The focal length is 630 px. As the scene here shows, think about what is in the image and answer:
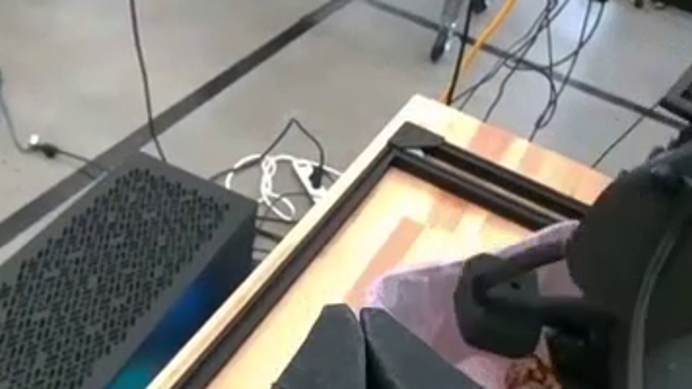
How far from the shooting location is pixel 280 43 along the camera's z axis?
2581 mm

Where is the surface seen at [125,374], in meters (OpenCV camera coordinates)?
(-0.283, 0.231, 0.781)

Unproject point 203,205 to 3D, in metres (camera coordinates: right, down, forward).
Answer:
(-0.233, 0.018, 1.012)

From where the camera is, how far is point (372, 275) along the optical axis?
0.697 m

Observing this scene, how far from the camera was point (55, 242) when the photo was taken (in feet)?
2.958

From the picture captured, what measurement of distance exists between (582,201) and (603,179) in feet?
0.282

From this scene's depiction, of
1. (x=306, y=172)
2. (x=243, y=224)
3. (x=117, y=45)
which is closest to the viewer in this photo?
(x=243, y=224)

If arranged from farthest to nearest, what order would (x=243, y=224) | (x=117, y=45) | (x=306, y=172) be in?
(x=117, y=45) > (x=306, y=172) > (x=243, y=224)

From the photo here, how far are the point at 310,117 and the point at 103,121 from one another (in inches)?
27.40

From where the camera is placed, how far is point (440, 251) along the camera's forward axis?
2.436 ft

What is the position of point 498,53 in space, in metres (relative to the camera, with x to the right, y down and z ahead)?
(0.631, -0.584, 2.693)

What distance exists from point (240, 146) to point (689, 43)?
231.6 centimetres

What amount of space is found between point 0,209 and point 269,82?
1.049 meters

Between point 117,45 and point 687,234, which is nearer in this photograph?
point 687,234

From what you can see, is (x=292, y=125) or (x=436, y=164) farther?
(x=292, y=125)

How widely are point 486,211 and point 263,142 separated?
4.501ft

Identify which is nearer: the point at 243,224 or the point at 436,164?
the point at 436,164

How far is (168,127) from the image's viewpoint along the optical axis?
206.7 cm

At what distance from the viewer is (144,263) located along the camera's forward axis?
0.902 m

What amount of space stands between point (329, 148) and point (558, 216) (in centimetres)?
136.8

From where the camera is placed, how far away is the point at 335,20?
9.156 feet

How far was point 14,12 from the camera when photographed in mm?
2430

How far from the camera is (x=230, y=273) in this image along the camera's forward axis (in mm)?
1002
